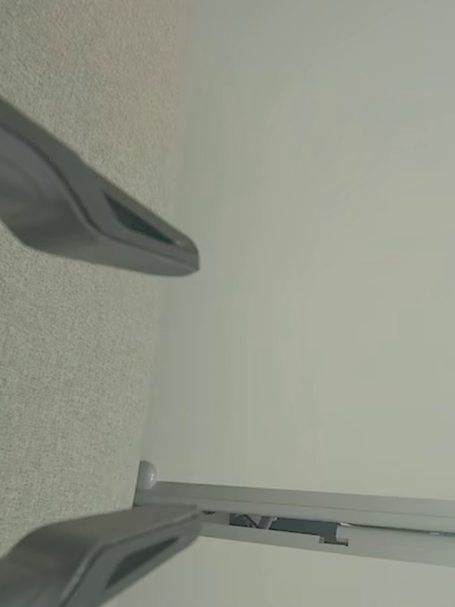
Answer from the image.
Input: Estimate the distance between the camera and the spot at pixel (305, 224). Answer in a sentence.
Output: It's roughly 82.9 cm from the lens.
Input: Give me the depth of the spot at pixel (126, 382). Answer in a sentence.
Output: The depth is 45.8 cm.
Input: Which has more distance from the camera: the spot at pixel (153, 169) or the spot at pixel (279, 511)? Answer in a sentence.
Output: The spot at pixel (279, 511) is further away.
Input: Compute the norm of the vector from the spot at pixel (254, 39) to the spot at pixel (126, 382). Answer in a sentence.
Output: My estimate is 74.6 cm.
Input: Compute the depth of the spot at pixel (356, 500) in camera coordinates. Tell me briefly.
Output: Around 65.9 cm.
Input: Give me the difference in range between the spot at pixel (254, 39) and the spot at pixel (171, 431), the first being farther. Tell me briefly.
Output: Roughly 22.9 cm.
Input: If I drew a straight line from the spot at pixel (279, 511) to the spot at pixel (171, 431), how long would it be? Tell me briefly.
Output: Approximately 18.6 cm.
